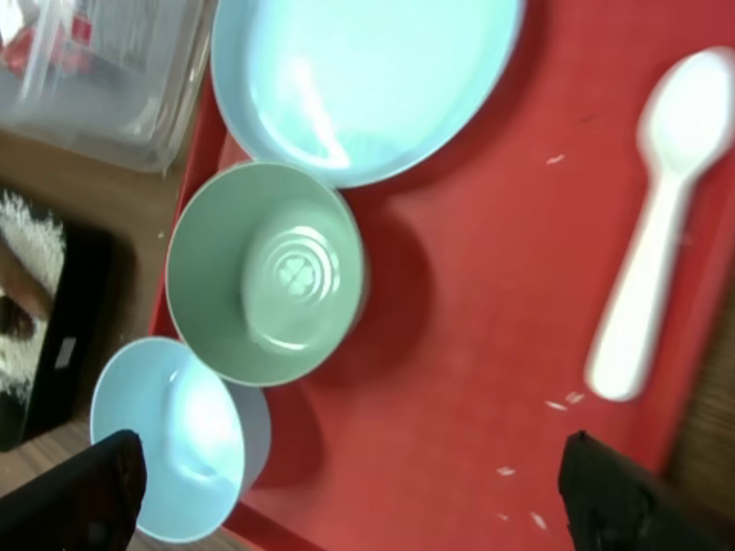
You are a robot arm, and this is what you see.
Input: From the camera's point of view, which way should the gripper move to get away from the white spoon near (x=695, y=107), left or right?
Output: left
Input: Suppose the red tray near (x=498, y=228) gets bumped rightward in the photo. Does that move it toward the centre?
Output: no
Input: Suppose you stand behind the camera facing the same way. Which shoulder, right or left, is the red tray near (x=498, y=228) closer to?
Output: right
